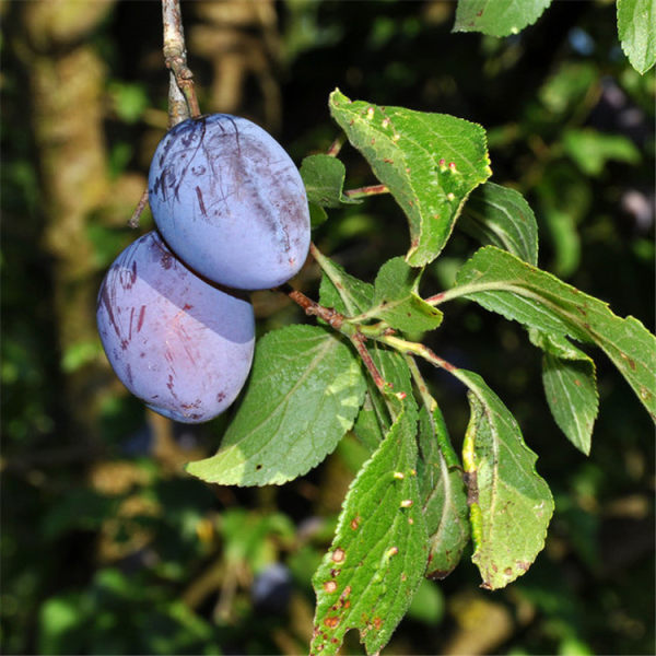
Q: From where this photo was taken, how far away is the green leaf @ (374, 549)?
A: Approx. 23.9 centimeters
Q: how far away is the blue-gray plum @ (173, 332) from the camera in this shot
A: Approx. 25.7 centimeters
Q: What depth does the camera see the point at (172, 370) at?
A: Approx. 26.0 centimeters
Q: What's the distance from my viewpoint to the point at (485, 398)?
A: Approx. 26.2 centimeters
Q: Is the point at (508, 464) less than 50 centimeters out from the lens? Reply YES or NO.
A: YES
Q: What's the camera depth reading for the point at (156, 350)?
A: Approx. 25.8 centimeters
